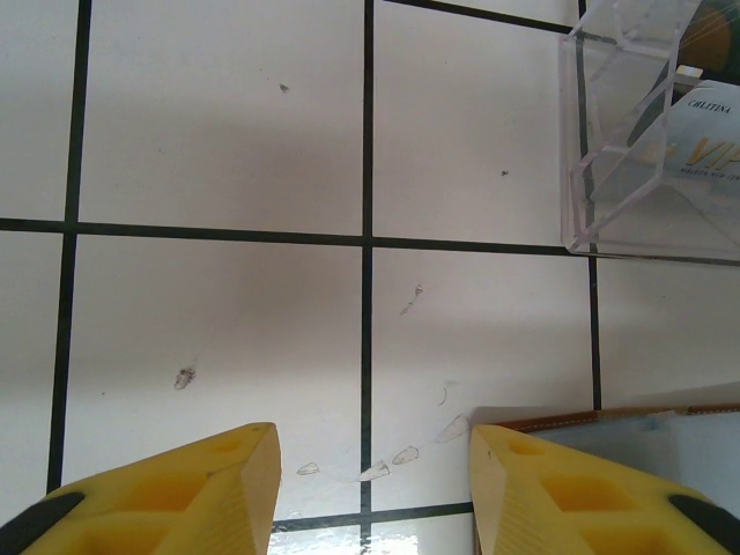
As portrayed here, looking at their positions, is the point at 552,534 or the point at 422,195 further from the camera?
the point at 422,195

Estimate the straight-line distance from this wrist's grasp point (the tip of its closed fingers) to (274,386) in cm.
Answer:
7.4

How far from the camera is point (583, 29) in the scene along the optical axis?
204 mm

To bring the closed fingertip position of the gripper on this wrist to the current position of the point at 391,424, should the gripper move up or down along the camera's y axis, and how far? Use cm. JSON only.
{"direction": "down", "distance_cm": 1.9}

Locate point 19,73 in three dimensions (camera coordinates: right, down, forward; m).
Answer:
(-0.114, -0.068, 0.148)

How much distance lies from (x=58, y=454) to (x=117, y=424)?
0.73 inches

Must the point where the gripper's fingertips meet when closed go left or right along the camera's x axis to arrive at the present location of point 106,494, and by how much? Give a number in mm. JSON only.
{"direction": "left", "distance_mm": 38}

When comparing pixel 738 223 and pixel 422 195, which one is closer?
pixel 422 195

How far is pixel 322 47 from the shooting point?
0.174 meters

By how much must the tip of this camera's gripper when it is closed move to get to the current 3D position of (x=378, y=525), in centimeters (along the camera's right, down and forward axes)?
(0.2, 5.4, 7.0)

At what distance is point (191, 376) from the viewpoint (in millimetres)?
153

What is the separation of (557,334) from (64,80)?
0.671ft

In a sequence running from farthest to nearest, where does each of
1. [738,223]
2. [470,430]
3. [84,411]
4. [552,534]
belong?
[738,223] → [470,430] → [84,411] → [552,534]

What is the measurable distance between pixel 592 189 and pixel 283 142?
12.9cm

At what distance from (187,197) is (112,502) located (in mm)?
116

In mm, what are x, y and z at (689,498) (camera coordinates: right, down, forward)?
(44, 30, 62)

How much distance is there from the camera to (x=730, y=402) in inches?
8.15

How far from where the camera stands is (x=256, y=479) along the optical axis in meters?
0.078

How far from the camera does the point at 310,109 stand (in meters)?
0.171

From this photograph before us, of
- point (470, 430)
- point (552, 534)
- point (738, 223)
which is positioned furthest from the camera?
point (738, 223)

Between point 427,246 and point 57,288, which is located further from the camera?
point 427,246

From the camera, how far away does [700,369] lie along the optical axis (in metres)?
0.205

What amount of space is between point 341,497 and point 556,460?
10.8cm

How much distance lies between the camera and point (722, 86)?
0.491 ft

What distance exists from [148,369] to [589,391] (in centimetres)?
17.0

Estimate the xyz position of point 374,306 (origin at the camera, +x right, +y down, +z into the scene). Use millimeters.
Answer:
(2, 10, 170)

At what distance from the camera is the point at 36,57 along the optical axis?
0.150m
